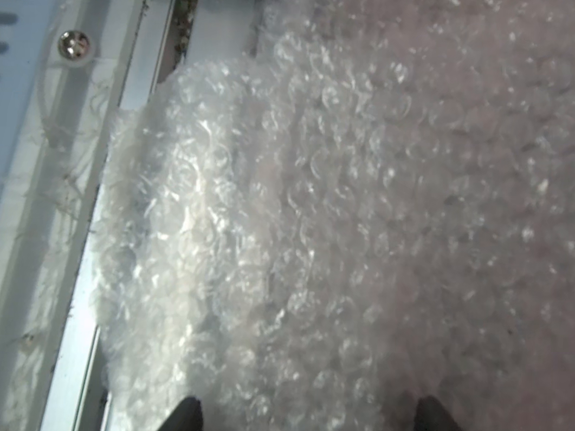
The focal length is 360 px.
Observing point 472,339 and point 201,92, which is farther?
point 201,92

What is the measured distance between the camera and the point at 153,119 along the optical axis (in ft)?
0.40

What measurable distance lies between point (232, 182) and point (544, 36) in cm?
11.5

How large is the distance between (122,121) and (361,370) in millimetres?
105

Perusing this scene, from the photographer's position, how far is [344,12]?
4.95 inches

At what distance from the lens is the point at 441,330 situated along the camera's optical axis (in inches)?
4.11

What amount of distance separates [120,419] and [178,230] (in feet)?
0.17

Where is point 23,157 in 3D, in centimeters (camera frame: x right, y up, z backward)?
(-8.5, 1.8, -12.2)

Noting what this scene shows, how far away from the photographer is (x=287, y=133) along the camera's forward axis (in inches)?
4.70

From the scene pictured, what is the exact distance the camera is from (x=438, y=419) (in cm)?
8.2

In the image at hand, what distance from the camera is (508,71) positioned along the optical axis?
4.60 inches

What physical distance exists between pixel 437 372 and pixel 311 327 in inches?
1.48

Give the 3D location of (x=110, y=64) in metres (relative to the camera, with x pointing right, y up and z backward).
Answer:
(-0.060, 0.048, -0.126)

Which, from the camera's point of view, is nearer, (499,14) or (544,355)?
(544,355)

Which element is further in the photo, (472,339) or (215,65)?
(215,65)

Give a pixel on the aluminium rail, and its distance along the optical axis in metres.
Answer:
[144,63], 0.126 metres

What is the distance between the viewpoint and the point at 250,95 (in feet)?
0.40

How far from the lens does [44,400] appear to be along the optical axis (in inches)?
4.27
